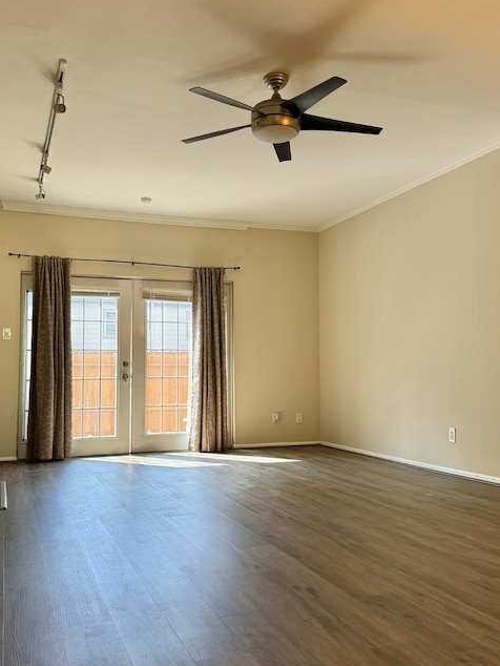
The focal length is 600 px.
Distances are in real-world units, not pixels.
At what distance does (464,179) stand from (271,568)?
13.1ft

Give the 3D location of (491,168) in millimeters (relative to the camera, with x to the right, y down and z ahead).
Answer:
(2025, -1383, 5122)

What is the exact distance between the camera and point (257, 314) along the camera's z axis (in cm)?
769

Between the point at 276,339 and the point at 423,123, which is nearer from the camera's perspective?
the point at 423,123

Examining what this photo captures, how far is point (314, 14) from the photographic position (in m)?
3.14

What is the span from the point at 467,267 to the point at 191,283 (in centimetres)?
334

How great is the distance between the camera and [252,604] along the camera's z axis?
241 centimetres

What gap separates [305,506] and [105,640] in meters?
2.27

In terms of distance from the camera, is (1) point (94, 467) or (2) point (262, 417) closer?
(1) point (94, 467)

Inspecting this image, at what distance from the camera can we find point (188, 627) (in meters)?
2.20

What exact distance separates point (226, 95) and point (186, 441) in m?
4.36

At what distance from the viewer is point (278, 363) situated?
7760 mm

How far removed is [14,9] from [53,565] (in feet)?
9.21

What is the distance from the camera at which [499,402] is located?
497 centimetres

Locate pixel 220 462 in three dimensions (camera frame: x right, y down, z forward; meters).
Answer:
(-0.31, 1.35, 6.27)

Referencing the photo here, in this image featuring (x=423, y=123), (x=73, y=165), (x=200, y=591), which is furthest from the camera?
(x=73, y=165)

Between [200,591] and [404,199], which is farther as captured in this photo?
[404,199]

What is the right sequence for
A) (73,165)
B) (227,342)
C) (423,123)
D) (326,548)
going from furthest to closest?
(227,342)
(73,165)
(423,123)
(326,548)

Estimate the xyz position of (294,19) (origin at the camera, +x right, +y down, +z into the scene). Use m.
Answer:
(0.23, -1.65, 3.18)

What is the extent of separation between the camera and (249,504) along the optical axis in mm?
4236

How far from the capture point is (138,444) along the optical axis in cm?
705

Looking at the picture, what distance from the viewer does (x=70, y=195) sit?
20.9 ft

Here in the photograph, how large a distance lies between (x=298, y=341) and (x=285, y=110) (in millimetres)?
4539
